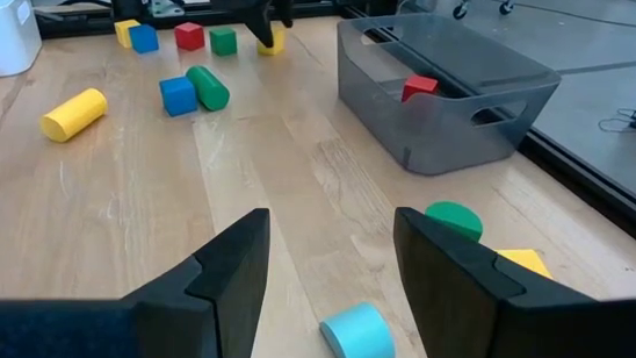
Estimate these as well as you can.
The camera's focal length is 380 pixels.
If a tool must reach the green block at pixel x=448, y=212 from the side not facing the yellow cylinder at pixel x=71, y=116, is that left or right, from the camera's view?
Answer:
Right
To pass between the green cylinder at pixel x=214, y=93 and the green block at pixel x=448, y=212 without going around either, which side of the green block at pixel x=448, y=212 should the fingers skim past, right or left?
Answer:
Left
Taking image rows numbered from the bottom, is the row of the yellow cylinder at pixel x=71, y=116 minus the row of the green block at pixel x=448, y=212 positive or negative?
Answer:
Positive
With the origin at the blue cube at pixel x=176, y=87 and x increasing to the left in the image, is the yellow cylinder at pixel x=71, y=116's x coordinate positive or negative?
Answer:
Positive
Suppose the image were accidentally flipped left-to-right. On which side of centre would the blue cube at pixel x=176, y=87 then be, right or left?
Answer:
Right
